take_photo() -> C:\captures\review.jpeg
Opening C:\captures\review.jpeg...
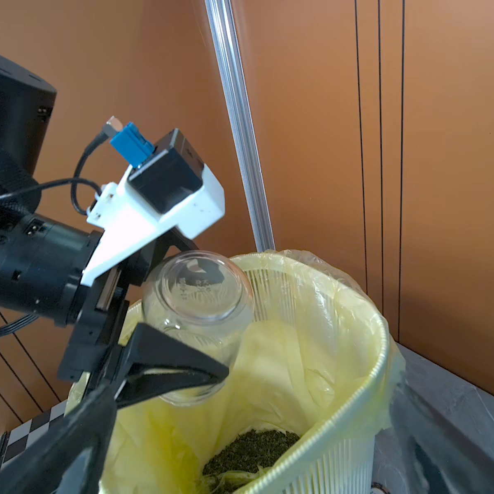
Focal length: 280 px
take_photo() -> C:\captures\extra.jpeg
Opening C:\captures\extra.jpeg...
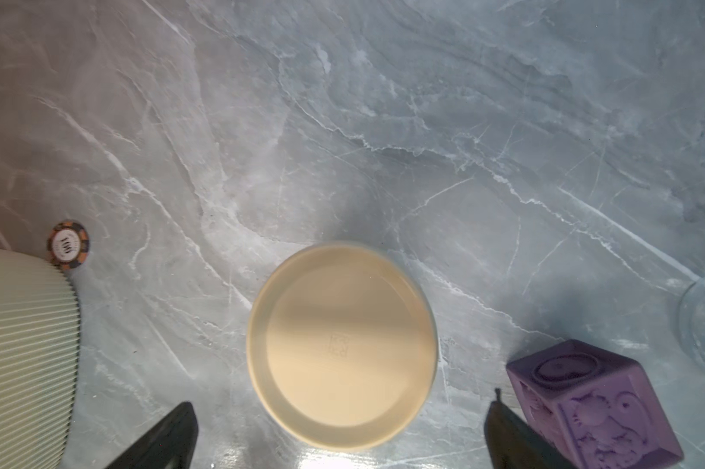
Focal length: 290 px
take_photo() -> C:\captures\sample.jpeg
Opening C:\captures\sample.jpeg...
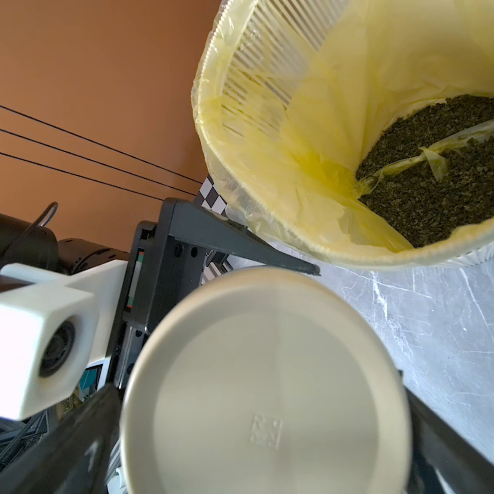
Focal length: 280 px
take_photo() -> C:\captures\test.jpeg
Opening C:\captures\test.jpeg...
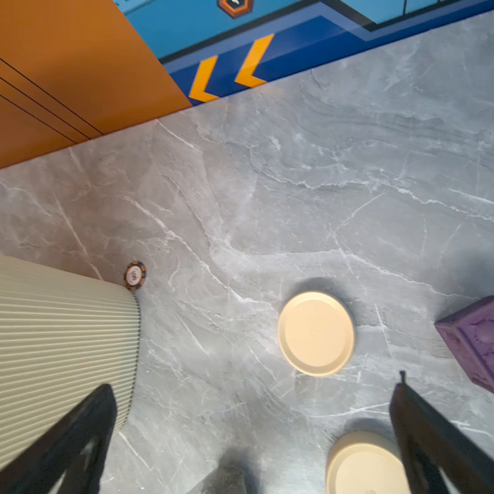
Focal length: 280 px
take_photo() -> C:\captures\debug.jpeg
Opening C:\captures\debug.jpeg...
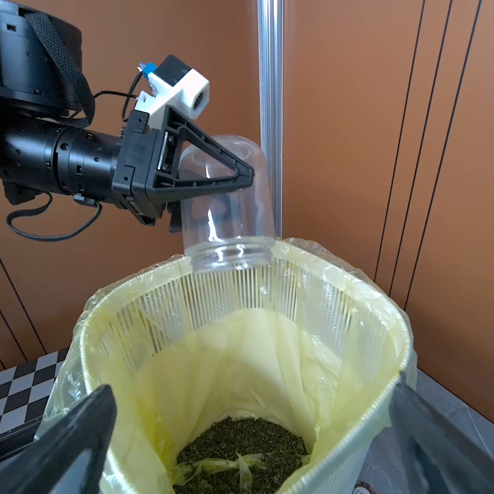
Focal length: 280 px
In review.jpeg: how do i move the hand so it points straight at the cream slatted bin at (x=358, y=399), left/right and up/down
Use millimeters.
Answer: Right 71 millimeters, then down 85 millimeters.
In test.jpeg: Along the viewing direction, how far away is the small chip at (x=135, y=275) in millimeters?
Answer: 415 millimeters.
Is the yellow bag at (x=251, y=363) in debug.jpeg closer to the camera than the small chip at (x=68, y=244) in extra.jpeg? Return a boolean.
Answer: False
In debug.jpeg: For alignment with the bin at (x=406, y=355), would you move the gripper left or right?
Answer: Right.
